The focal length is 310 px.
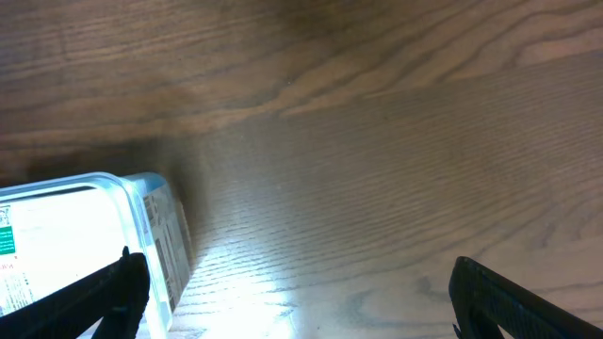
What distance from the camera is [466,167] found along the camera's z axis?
11.34 inches

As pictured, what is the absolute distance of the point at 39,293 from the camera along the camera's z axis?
0.223 metres

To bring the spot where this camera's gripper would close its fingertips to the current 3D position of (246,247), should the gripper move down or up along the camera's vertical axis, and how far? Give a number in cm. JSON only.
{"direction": "down", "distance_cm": 3.9}

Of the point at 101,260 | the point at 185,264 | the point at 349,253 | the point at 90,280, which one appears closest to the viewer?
the point at 90,280

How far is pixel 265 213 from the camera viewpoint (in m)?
0.282

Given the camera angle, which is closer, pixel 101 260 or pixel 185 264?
pixel 101 260

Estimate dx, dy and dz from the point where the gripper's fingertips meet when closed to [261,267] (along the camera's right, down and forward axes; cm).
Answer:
(-3.5, 5.9, 19.2)

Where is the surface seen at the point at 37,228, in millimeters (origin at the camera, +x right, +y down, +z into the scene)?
(-186, 43, 215)

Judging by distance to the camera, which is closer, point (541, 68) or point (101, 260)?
point (101, 260)

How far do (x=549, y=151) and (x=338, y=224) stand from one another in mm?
215

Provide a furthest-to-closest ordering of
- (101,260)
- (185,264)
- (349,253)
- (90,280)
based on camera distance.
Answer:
1. (349,253)
2. (185,264)
3. (101,260)
4. (90,280)

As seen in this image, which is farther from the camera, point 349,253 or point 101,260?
point 349,253

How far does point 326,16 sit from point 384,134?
0.116 m

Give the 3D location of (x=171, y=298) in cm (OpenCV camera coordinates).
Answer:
(-9.0, 9.1, 21.4)

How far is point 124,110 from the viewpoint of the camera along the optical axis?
265 millimetres

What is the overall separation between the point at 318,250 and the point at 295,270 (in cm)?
3.0

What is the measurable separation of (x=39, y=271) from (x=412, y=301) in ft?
1.032

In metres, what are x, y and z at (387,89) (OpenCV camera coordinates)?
(0.080, -0.071, 0.276)

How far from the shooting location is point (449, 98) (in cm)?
28.0

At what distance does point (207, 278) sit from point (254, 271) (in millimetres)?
44

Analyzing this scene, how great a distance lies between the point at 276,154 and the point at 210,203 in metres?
0.075

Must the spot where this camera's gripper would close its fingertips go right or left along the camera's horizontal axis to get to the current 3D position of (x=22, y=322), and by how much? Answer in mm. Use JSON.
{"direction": "left", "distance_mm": 51}

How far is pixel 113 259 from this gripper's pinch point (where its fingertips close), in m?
0.184

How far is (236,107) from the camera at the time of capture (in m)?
0.270

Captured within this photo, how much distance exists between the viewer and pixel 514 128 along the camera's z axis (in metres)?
0.287

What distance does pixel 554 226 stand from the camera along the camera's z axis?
0.299 m

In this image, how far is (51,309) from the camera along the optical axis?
6.1cm
